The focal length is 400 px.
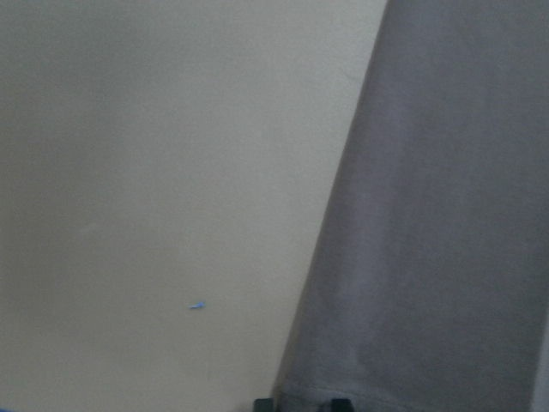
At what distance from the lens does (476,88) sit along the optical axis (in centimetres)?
18.1

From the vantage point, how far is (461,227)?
0.573 feet

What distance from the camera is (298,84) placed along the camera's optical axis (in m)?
0.173

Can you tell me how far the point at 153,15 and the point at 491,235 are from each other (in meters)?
0.174

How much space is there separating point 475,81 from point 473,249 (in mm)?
76

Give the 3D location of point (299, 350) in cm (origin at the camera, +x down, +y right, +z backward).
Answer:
(5.8, 1.0, -16.2)

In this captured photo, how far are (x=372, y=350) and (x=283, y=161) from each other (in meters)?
0.087

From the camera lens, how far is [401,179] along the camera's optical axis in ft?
0.571

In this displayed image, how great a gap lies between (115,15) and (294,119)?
0.087 metres

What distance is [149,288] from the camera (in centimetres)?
16.0

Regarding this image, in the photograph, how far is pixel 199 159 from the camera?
16.6cm

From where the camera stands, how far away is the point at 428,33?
181 mm

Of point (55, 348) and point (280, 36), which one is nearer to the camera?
point (55, 348)

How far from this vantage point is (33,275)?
0.511ft

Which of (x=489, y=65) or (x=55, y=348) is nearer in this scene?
(x=55, y=348)

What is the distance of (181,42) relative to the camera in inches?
6.68

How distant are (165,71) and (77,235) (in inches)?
3.00

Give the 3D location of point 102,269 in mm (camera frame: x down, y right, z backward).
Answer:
(24, -68, -158)

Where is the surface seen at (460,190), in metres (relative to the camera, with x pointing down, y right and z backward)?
(-0.008, 0.082, -0.176)

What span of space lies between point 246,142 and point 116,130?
2.11 inches
